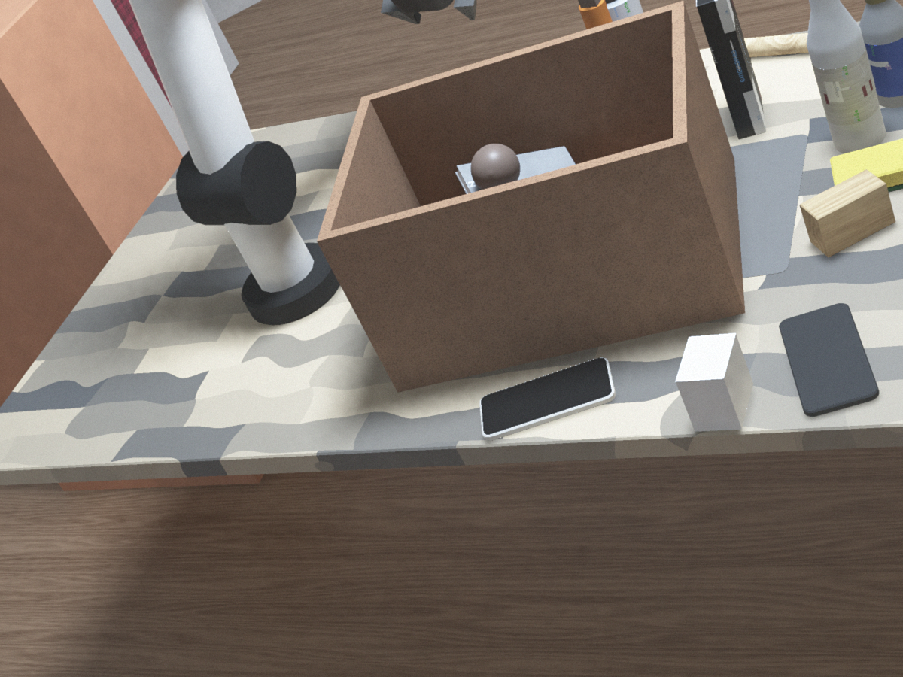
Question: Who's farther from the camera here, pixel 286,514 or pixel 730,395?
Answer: pixel 286,514

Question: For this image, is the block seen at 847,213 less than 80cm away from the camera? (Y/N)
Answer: N

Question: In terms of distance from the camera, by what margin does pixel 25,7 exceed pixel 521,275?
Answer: ~73cm

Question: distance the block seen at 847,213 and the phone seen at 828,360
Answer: ~20cm

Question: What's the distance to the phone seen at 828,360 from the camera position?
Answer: ~143cm

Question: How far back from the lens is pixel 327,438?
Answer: ~166cm

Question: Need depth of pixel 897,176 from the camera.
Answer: ~160cm

